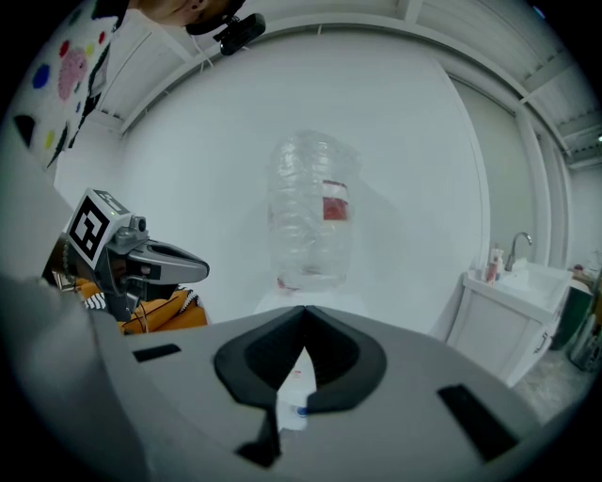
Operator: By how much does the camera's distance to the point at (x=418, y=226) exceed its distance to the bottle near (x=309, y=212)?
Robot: Approx. 9 inches
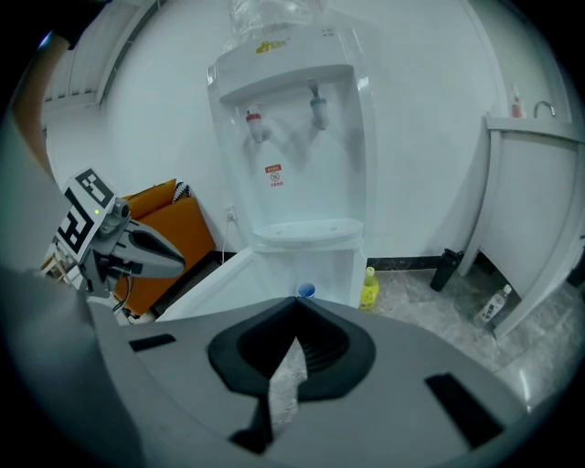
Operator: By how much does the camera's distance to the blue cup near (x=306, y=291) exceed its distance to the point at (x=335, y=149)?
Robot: Approx. 11 inches
